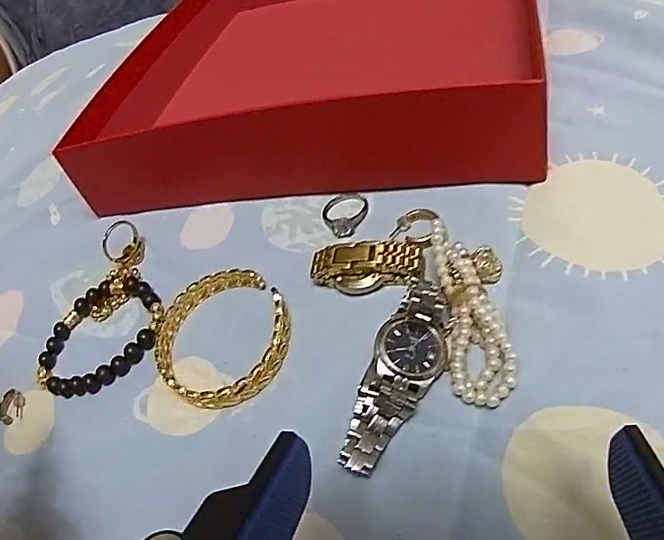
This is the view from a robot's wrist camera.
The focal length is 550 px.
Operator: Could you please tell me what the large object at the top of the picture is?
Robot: It is a red box with an open top.
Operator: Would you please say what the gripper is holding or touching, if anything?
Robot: The gripper is not holding anything; its jaws are open and empty.
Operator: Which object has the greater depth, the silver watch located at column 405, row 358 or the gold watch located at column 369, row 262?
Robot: The gold watch.
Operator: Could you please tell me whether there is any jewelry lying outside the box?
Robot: Yes, there is.
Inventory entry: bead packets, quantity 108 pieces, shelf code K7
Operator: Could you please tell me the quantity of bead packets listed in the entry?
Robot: 108 pieces
